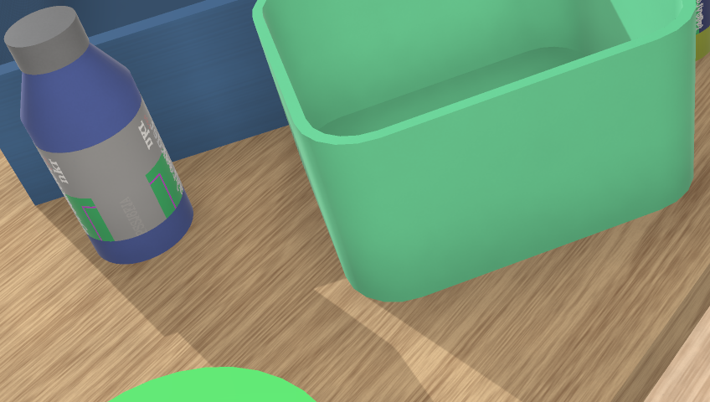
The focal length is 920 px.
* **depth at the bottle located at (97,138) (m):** 0.378
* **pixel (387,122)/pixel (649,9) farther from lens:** pixel (387,122)
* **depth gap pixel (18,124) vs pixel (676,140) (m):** 0.090
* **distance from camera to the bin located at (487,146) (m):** 0.329
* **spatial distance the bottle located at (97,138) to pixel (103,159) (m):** 0.010
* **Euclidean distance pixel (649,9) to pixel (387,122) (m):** 0.138
